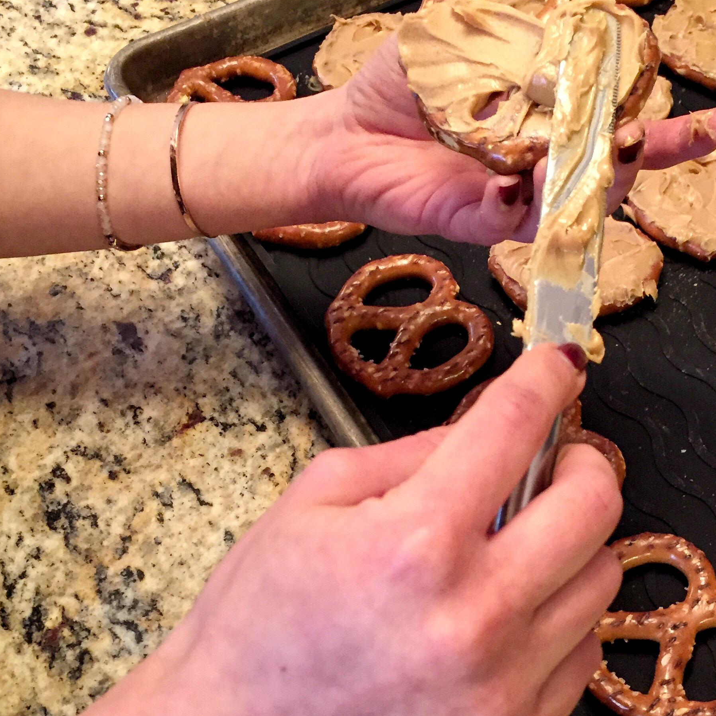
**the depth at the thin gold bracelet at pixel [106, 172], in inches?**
17.5 in.

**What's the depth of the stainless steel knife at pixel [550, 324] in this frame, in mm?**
319 mm.

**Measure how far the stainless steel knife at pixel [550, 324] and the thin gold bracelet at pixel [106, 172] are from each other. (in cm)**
19.1 cm.

